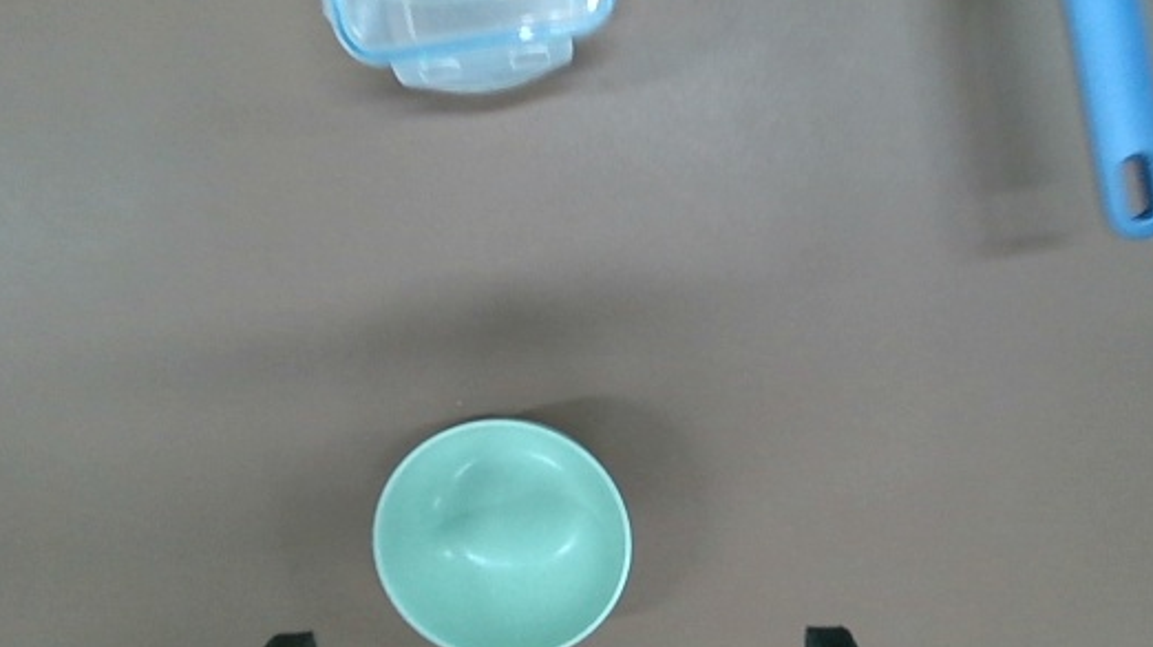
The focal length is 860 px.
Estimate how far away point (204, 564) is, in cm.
49.8
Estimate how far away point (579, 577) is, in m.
0.476
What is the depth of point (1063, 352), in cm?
46.8
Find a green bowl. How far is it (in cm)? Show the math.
Position in the image: (500, 539)
Edges: (372, 542), (630, 542)
Span in the image = 630 - 372 = 258 px
True span: about 13.5 cm
Distance from the camera = focal length * true span / span in the image = 860 * 13.5 / 258 = 45.0 cm
